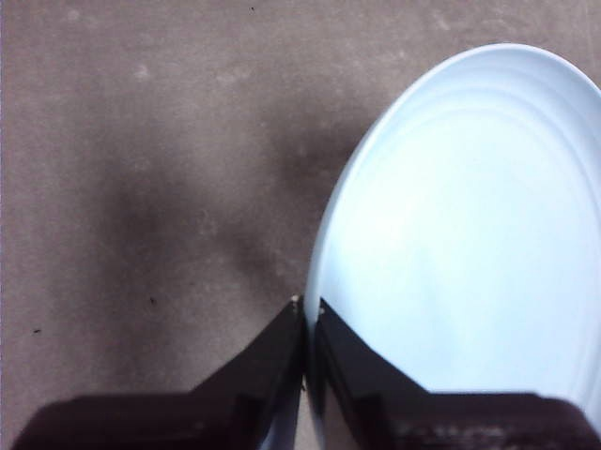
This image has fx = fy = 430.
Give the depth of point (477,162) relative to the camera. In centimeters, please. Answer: Roughly 18.5 centimeters from the viewpoint.
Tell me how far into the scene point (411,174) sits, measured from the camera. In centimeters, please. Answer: It's about 16.9 centimeters away.
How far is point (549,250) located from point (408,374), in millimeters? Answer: Approximately 98 millimeters.
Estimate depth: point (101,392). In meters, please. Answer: Depth: 0.282 meters.
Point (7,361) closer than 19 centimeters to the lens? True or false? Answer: False
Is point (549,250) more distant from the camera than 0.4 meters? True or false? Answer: False
